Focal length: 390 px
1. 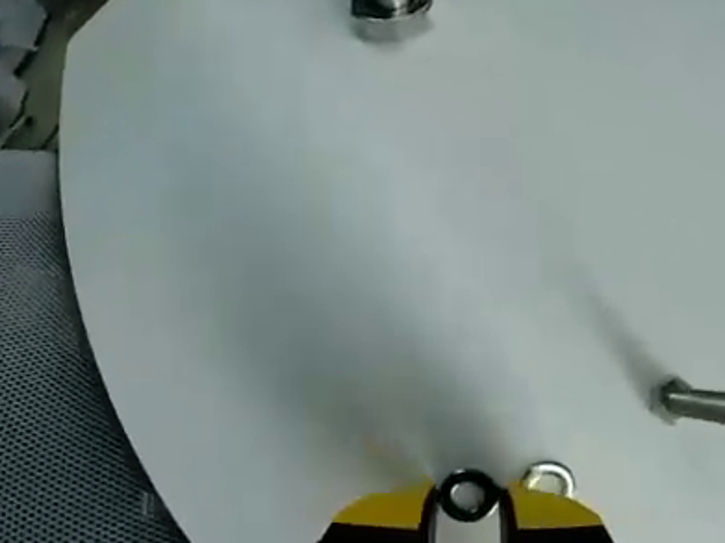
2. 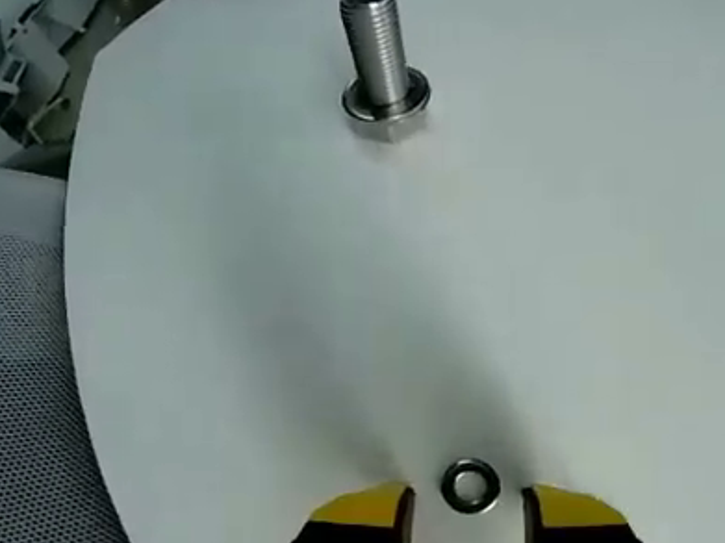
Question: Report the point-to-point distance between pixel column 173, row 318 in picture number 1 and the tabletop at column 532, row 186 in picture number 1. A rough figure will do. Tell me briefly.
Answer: Best guess: 15 cm.

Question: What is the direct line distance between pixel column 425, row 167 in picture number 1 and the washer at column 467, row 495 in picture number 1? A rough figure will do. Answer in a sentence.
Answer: My estimate is 12 cm.

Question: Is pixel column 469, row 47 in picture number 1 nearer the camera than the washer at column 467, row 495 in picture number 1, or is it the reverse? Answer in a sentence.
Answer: Pretty sure it's the washer at column 467, row 495 in picture number 1.

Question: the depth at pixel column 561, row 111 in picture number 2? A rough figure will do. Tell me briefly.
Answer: Maybe 15 cm.

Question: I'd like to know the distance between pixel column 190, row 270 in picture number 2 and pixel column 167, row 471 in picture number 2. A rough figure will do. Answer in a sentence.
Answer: They're about 9 cm apart.

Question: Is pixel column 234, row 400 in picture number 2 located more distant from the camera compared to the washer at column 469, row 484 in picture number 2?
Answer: yes

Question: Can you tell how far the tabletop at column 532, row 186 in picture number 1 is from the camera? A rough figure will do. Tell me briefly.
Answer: About 13 cm.

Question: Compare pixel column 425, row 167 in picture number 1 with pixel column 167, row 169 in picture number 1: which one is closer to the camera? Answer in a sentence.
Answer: The nearer one is pixel column 425, row 167 in picture number 1.

